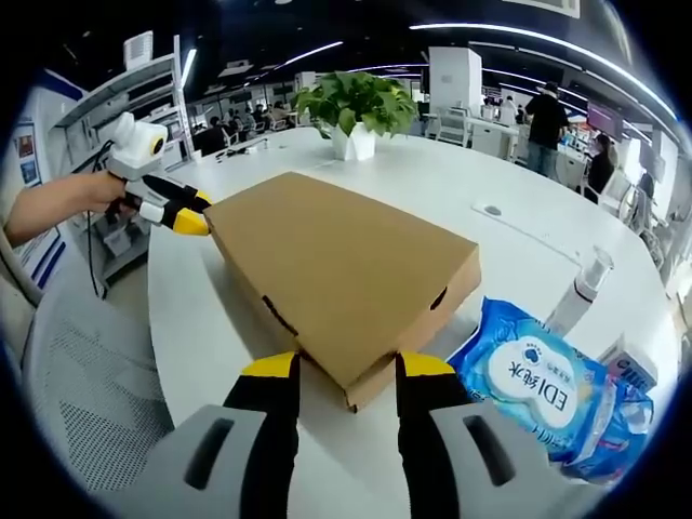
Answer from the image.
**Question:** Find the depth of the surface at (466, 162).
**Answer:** 66.0 cm

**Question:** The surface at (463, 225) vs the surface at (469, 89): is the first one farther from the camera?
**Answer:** nope

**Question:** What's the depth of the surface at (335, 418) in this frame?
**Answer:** 15.1 cm

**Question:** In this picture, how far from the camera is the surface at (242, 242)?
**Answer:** 18.7 cm

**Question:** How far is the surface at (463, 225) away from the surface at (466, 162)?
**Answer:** 45.6 cm

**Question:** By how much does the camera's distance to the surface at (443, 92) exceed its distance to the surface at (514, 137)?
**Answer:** 172.0 cm

